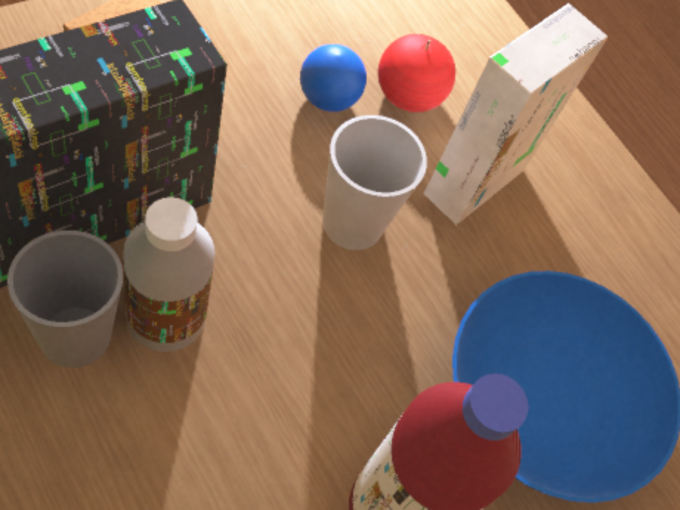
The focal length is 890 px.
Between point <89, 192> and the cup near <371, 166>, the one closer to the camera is point <89, 192>.
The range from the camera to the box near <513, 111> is 610 millimetres.
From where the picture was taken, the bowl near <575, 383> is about 680 millimetres away.
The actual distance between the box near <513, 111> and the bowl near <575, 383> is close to 220 millimetres.
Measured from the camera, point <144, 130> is 574 millimetres away.
